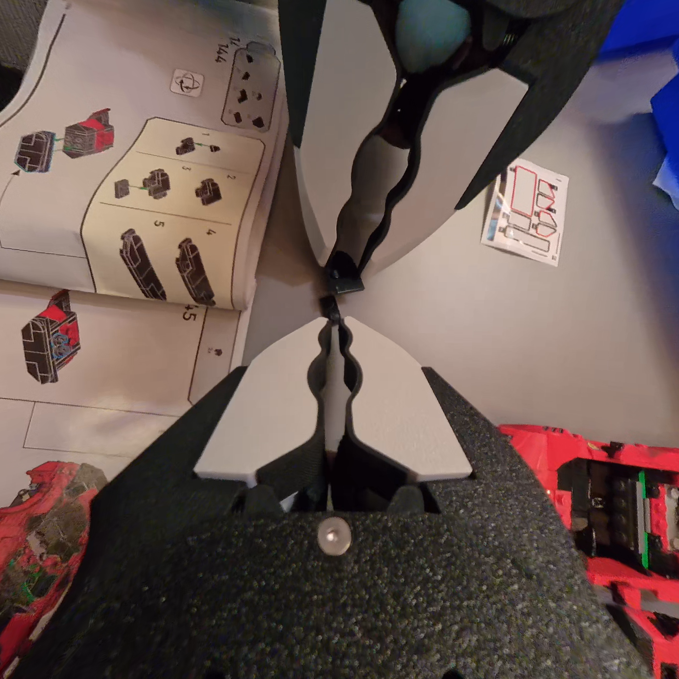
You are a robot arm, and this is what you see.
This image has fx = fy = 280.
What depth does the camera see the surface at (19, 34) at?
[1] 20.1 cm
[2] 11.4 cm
[1]
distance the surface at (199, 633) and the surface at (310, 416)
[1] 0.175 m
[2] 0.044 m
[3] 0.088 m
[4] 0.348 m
[2]
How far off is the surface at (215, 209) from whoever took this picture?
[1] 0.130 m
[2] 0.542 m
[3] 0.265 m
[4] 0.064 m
[1]
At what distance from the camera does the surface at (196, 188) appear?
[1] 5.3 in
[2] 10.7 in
[1]
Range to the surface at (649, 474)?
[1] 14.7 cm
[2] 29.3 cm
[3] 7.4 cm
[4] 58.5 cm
[1]
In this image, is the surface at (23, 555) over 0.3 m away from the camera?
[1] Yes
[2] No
[2]
